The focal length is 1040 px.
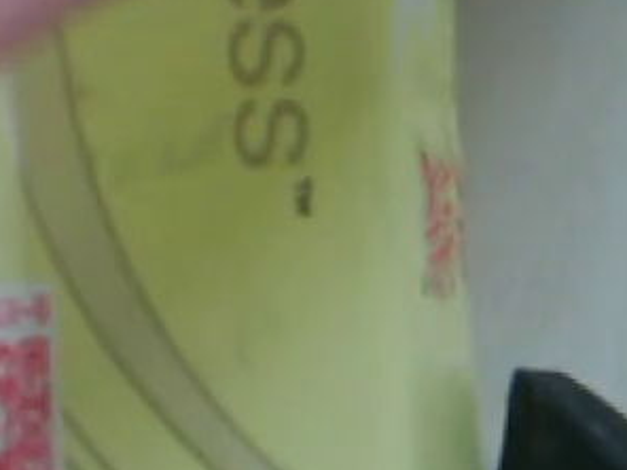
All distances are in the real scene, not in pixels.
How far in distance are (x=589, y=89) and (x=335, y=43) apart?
0.206ft

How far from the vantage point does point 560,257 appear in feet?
0.45

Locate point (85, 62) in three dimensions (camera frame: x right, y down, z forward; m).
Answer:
(-0.018, -0.014, 0.081)

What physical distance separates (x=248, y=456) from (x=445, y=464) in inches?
0.69

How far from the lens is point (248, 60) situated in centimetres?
8.2

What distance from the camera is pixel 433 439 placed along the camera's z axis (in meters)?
0.09

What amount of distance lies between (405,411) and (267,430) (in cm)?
1.2

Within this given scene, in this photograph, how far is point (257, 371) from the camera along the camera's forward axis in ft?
0.27

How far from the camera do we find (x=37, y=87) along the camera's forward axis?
0.265 feet

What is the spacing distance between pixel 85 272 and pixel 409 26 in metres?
0.03

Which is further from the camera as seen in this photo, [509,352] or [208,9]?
[509,352]

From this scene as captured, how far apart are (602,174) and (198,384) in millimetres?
73

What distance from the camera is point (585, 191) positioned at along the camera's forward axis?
0.447ft

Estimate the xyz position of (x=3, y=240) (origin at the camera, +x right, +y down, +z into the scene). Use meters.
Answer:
(-0.025, 0.001, 0.081)

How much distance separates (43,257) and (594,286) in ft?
0.26

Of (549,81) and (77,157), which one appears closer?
(77,157)

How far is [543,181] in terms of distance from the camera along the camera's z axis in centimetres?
13.7

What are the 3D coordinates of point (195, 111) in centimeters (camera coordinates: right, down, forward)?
(-0.9, -1.0, 8.1)

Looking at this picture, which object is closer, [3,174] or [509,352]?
[3,174]

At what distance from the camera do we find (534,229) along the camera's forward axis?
0.448 ft

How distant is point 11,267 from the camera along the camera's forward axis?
0.08 metres
